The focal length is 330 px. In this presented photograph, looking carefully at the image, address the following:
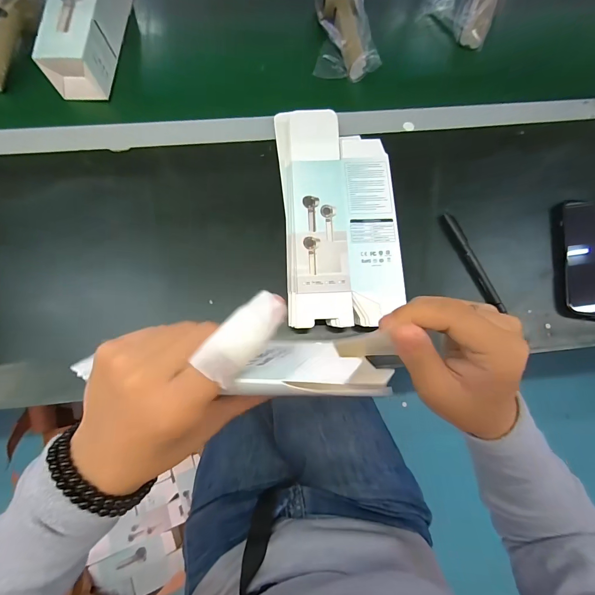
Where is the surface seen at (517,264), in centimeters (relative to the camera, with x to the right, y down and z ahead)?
(27.3, -4.1, 41.6)

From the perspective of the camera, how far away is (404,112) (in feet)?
1.501

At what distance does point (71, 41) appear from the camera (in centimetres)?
40.3

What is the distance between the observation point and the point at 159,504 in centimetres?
89.3

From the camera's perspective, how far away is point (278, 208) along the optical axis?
408mm

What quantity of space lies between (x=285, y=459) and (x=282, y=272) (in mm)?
254

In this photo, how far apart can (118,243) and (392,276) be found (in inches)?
12.46

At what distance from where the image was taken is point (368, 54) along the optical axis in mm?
437

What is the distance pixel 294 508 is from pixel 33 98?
633 millimetres

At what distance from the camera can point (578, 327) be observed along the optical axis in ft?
1.278

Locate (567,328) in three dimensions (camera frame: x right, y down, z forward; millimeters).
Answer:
(312, 36, 387)

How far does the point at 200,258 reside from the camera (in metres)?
0.394

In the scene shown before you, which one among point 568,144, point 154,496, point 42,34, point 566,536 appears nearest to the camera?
point 566,536

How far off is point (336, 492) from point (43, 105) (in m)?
0.647

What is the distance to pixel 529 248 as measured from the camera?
42.3 centimetres

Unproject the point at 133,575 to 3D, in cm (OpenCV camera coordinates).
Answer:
(-42.2, 71.4, 86.0)

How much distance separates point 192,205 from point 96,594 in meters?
1.031

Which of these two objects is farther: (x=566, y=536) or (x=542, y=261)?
(x=542, y=261)

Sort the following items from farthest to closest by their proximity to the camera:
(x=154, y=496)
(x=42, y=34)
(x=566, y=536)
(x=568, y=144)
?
(x=154, y=496)
(x=568, y=144)
(x=42, y=34)
(x=566, y=536)

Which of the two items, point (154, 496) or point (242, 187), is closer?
point (242, 187)

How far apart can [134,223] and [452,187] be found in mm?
398

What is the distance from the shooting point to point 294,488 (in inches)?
16.59

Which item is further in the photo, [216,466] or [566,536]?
[216,466]
